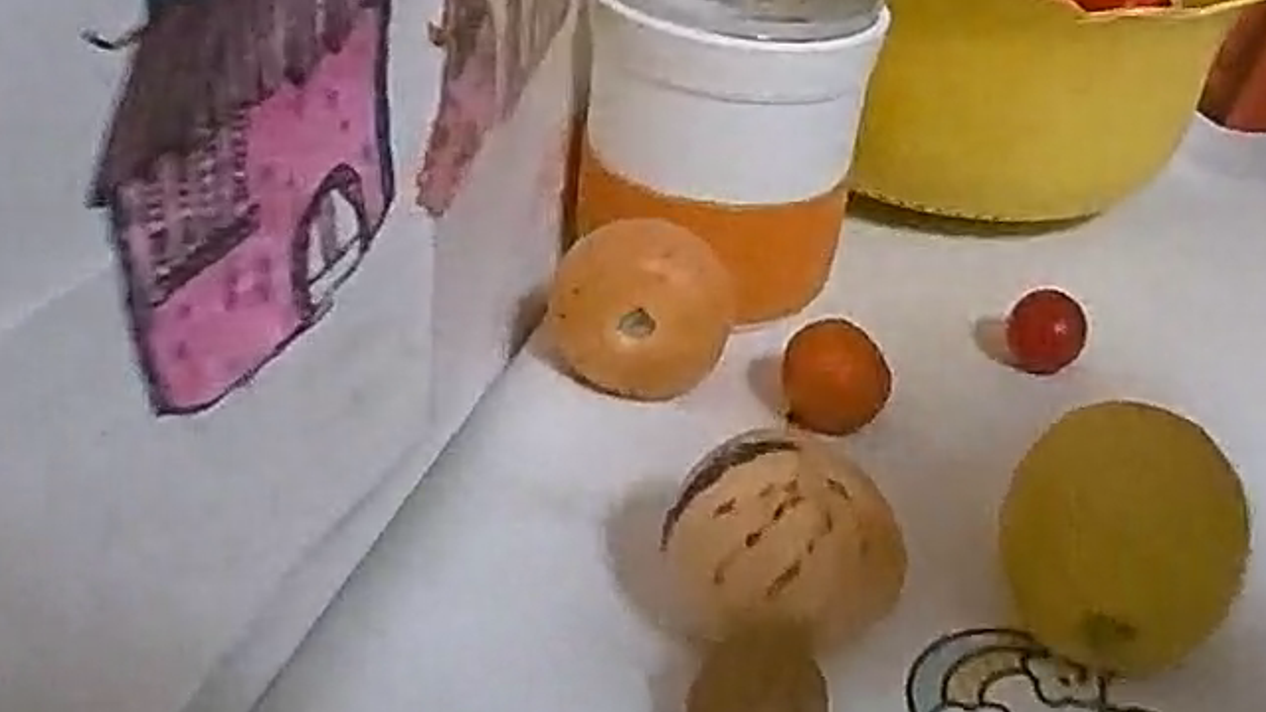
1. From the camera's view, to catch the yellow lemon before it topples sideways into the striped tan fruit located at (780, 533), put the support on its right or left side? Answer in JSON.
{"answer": "left"}
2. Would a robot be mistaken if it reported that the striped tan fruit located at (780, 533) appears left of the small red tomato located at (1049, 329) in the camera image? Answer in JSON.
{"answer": "no"}
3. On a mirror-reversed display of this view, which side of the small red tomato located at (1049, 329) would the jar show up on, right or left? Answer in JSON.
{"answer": "right"}
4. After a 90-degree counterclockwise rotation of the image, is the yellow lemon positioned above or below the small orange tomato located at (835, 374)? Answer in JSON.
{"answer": "above"}
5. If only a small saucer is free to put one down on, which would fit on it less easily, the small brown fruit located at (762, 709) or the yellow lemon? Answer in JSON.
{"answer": "the yellow lemon"}
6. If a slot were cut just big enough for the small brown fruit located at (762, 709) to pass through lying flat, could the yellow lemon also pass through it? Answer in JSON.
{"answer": "no"}
